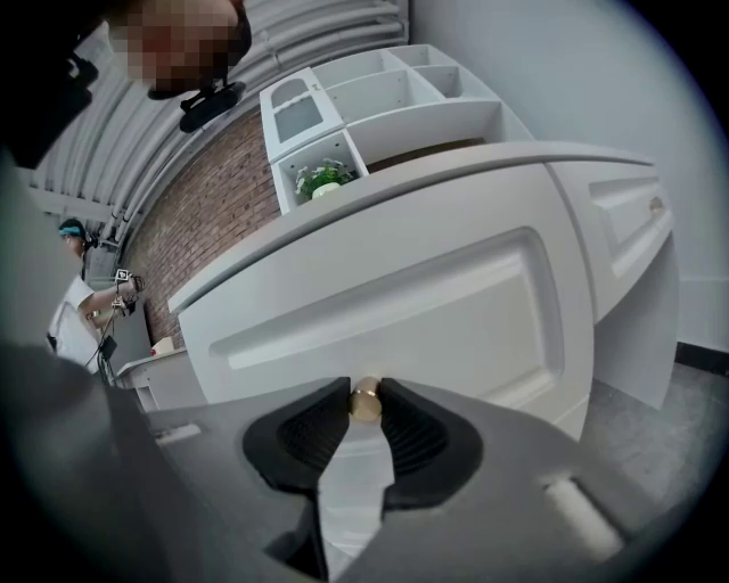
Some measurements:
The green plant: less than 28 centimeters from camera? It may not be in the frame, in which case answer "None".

no

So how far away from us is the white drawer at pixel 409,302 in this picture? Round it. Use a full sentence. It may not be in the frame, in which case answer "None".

The depth of the white drawer at pixel 409,302 is 11 centimeters.

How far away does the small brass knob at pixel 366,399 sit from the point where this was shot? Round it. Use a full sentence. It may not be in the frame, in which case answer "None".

The small brass knob at pixel 366,399 is at a depth of 10 centimeters.

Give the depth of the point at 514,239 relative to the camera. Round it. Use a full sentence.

The point at 514,239 is at a depth of 10 centimeters.

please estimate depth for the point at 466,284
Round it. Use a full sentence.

Looking through the camera, the point at 466,284 is about 10 centimeters away.

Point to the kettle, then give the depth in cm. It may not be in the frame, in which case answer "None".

None

